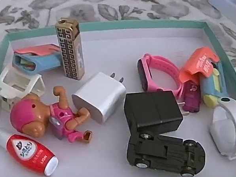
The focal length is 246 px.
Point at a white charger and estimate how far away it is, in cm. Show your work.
Location: (99, 97)
Edges: (86, 81), (115, 110)
Apparent size = √((115 - 86)² + (110 - 81)²) = 41 px
Physical size ≈ 4.2 cm
Distance from the camera = focal length × physical size / apparent size = 246 × 4.2 / 41 = 25.2 cm
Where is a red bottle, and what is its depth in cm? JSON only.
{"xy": [30, 152], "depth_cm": 22.2}
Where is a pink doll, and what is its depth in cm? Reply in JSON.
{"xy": [47, 117], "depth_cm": 23.6}
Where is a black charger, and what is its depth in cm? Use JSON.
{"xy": [153, 111], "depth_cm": 23.4}
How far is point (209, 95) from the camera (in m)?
0.25
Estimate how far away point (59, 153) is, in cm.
24.3
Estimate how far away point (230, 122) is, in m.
0.24
